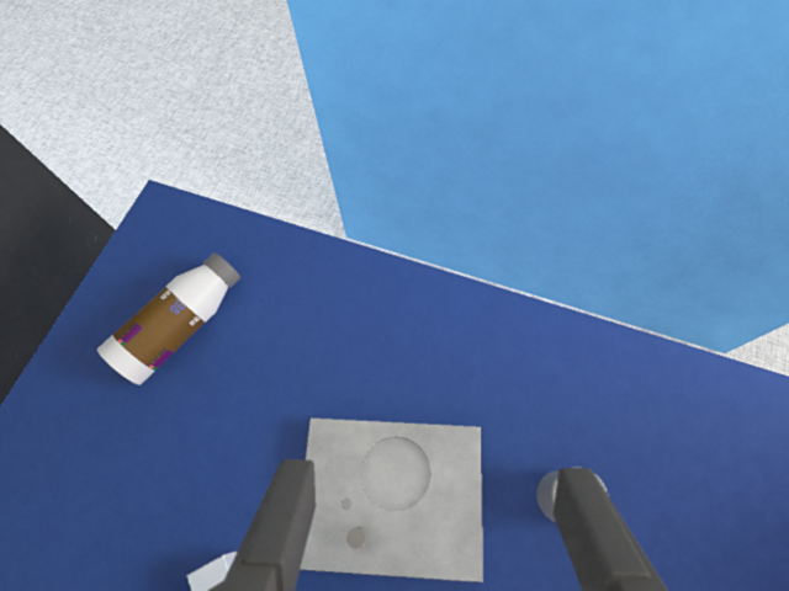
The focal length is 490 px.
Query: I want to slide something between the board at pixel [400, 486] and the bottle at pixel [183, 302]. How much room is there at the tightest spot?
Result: 12.1 cm.
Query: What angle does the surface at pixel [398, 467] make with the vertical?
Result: 90°.
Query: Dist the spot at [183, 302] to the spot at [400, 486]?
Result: 21.7 cm.
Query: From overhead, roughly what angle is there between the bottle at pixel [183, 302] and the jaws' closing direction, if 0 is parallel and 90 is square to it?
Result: 51°.
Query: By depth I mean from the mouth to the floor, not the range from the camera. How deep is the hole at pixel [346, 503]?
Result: 0.3 cm.
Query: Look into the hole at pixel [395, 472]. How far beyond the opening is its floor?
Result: 0.4 cm.
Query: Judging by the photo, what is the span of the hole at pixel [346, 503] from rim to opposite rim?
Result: 0.8 cm.
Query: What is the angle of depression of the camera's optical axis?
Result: 67°.
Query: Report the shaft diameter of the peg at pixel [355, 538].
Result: 1.2 cm.
